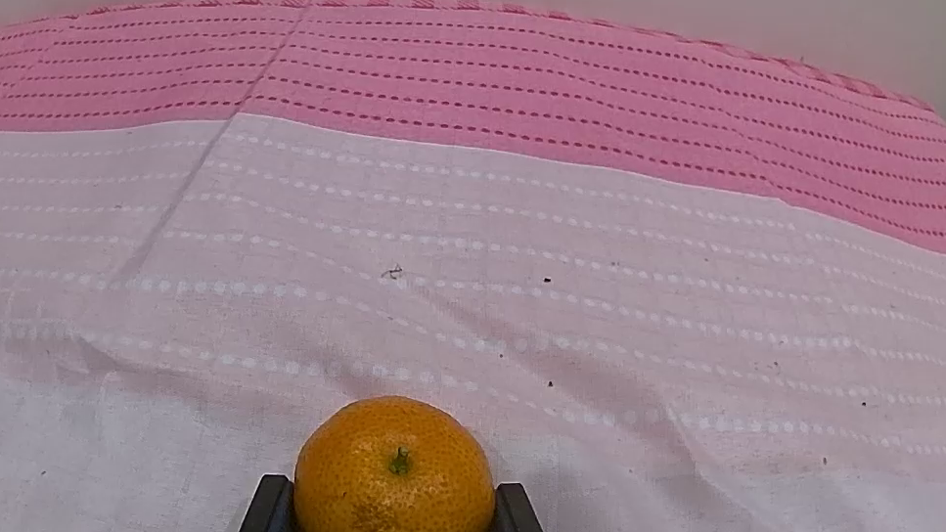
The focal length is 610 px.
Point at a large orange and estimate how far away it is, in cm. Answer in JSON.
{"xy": [394, 498], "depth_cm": 10.0}
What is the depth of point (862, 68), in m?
0.283
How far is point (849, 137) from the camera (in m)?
0.248
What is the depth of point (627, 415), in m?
0.144
